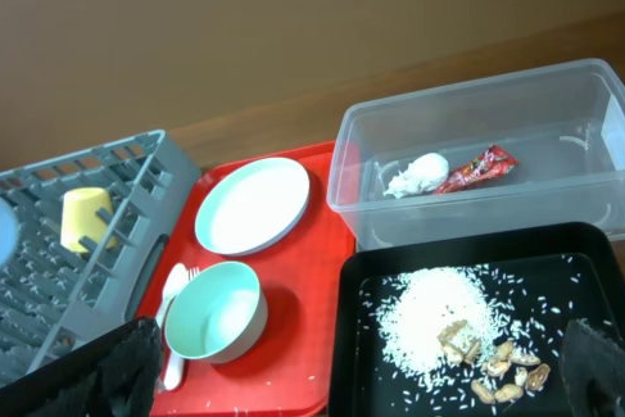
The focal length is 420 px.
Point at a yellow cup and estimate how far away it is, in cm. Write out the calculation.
Position in the image: (84, 200)
Edge pixels: (84, 251), (89, 187)
Size in pixels = sqrt((89 - 84)^2 + (251 - 187)^2) = 64 px
Real size ≈ 9.4 cm
Depth = focal length * real size / size in pixels = 420 * 9.4 / 64 = 61.7 cm
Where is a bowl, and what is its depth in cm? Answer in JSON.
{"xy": [217, 314], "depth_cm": 51.2}
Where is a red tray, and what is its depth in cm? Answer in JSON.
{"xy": [275, 382], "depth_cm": 43.4}
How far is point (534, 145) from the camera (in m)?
0.537
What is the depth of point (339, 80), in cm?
81.5
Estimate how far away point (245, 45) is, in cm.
77.4
